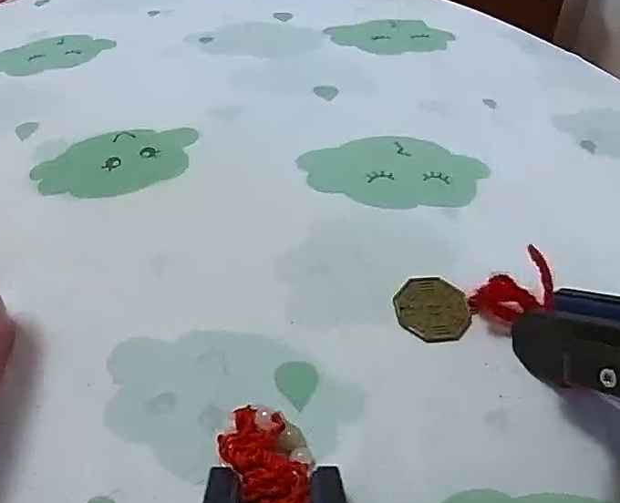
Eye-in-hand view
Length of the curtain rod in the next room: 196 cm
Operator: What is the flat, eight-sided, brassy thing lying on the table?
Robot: It is a coin-like metal charm with a cord attached to it.
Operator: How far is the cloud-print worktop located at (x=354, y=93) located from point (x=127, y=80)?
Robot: approximately 10.7 centimetres
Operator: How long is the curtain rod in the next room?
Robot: The curtain rod in the next room is 196 cm long.
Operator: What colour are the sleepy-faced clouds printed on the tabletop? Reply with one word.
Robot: Green
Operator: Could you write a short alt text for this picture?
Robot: Gripper jaws reach over a cloud-patterned table, near a coin-like charm and a bundle of cord and beads.
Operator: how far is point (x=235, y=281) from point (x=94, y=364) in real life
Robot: approximately 4.9 centimetres
